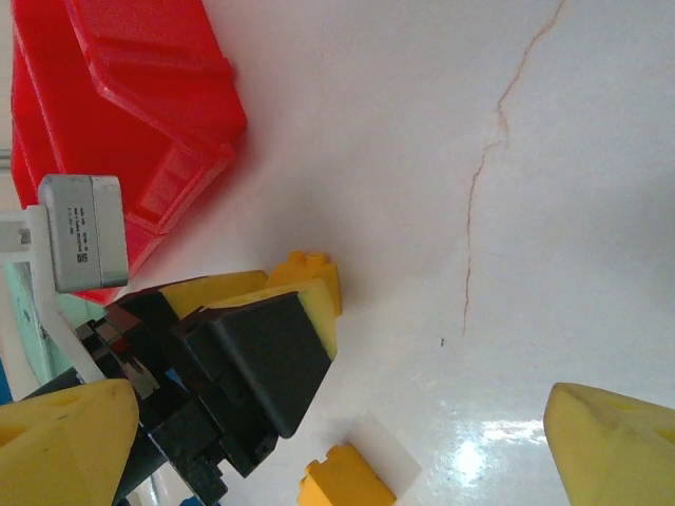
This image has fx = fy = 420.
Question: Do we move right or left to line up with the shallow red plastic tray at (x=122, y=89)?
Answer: left

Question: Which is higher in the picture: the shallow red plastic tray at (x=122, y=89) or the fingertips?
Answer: the shallow red plastic tray at (x=122, y=89)

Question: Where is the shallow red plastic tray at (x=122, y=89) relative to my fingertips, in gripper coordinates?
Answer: 10.3 cm left, 5.4 cm up and 13.8 cm forward

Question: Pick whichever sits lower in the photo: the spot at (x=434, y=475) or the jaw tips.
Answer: the spot at (x=434, y=475)

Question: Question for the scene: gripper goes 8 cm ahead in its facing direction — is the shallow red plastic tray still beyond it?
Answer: yes

